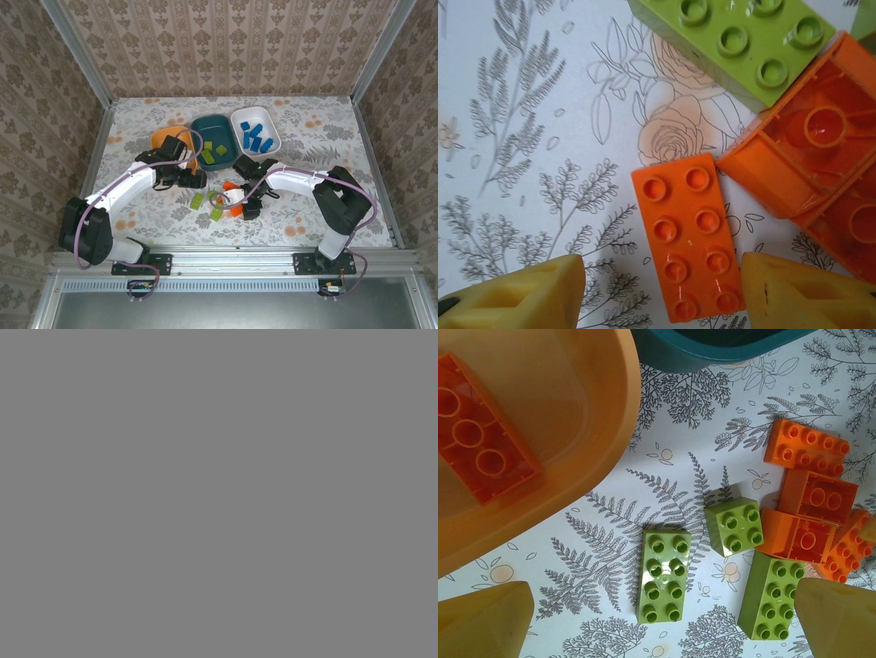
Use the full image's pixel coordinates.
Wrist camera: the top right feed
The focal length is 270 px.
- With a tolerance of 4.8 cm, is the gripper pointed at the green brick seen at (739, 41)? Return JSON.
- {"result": false}
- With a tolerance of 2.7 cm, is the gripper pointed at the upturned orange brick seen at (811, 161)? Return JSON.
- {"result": false}
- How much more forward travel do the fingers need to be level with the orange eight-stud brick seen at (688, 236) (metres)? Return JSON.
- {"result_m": 0.011}
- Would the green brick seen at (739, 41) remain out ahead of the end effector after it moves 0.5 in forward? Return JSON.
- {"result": true}
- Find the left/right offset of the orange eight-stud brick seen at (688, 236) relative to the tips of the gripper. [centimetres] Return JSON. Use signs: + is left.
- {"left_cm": -1.0}
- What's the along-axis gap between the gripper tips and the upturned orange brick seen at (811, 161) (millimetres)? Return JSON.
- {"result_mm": 9}
